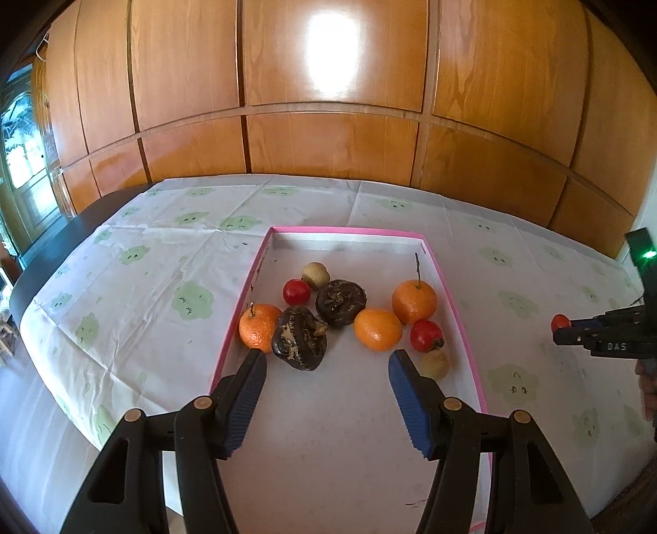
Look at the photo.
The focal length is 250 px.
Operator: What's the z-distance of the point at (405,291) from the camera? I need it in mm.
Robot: about 211 mm
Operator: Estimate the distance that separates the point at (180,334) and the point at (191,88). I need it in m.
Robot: about 0.577 m
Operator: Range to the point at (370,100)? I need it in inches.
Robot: about 15.0 in
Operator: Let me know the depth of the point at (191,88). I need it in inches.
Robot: about 15.5 in
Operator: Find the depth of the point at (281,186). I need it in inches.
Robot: about 17.8 in
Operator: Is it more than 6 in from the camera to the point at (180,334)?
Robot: yes
